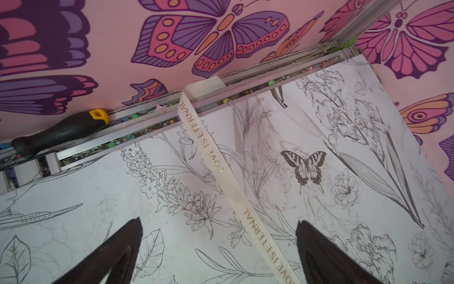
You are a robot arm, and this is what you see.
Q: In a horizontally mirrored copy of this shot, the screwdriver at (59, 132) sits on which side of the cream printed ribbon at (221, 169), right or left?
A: Right
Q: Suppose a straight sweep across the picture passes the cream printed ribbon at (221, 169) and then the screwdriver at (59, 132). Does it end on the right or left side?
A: Left
